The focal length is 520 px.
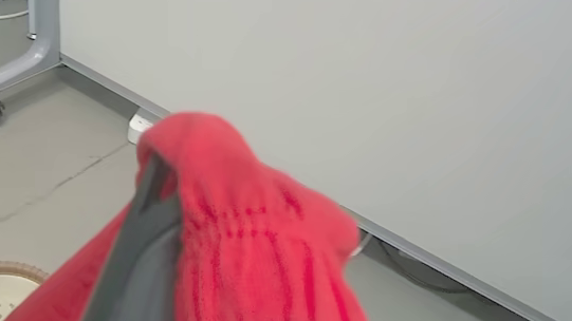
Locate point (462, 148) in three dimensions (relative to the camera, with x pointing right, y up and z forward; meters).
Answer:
(0.201, 0.016, 0.637)

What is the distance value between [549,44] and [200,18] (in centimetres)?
41.9

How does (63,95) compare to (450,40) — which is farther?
(63,95)

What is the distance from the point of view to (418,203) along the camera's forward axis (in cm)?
70.4

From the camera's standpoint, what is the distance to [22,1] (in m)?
1.139

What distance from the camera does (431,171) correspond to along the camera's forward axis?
26.35 inches

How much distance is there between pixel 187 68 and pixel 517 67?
0.433 m

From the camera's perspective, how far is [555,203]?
24.53 inches

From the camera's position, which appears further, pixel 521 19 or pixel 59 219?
pixel 59 219

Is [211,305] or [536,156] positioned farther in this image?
[536,156]

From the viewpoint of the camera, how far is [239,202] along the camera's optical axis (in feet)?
0.231

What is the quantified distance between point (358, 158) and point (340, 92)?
0.096 meters

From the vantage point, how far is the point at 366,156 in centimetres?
70.1

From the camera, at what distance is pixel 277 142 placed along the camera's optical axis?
756 mm

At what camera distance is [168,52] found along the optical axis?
0.763 metres

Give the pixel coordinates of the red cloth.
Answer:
[258,260]

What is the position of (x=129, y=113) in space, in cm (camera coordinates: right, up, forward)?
(-28.7, 8.6, 91.7)

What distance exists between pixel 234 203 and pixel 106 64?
0.844 meters
